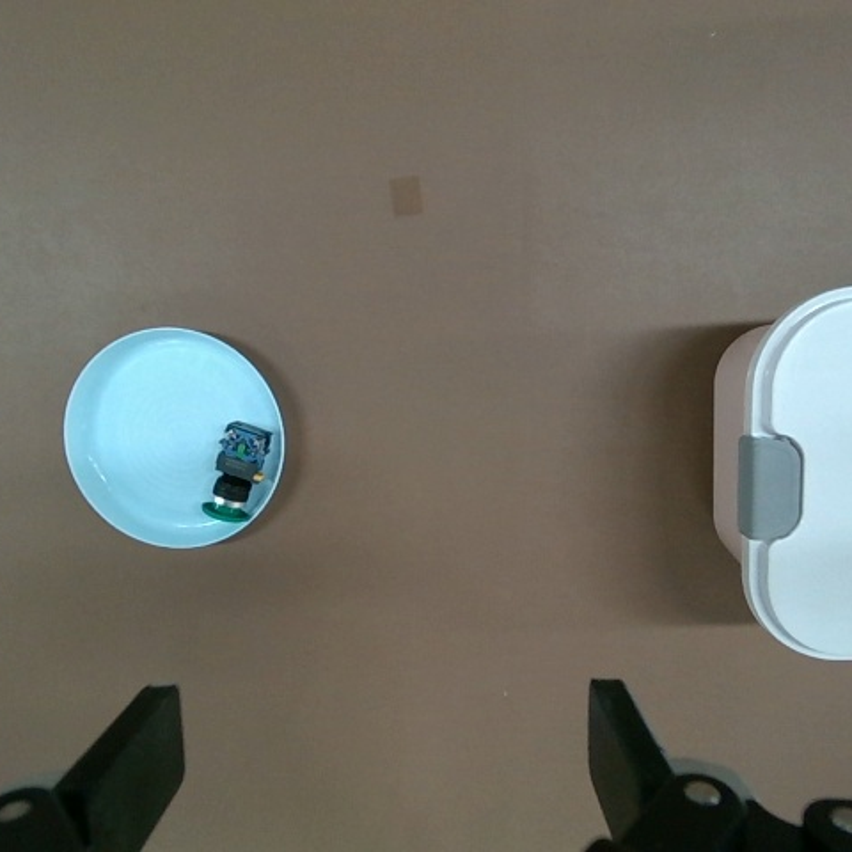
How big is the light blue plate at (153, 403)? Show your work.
Physical size: about 18.5 cm
Edge pixels: (64, 438), (284, 438)
Size in pixels = 284 - 64 = 220 px
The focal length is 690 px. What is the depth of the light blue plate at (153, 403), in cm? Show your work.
Distance = focal length * physical size / size in pixels = 690 * 18.5 / 220 = 58.0 cm
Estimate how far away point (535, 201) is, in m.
0.549
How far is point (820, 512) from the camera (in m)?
0.423
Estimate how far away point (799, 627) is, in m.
0.433
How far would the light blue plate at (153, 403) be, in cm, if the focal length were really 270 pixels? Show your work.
Distance = focal length * physical size / size in pixels = 270 * 18.5 / 220 = 22.7 cm
